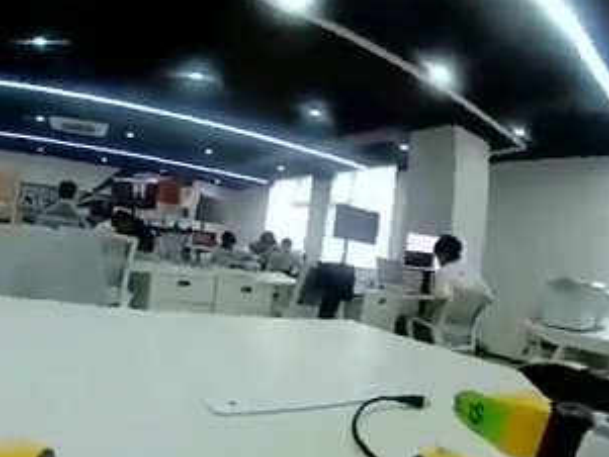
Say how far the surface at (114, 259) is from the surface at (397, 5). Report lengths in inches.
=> approx 107.8 in
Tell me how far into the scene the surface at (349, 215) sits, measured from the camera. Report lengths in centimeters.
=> Estimated at 449.7 cm.
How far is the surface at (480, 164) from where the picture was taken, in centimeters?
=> Approximately 486.1 cm.
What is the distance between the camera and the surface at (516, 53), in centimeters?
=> Around 326.2 cm.
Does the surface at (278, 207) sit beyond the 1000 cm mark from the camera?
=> no
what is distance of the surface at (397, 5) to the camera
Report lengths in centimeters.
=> Estimated at 296.1 cm.
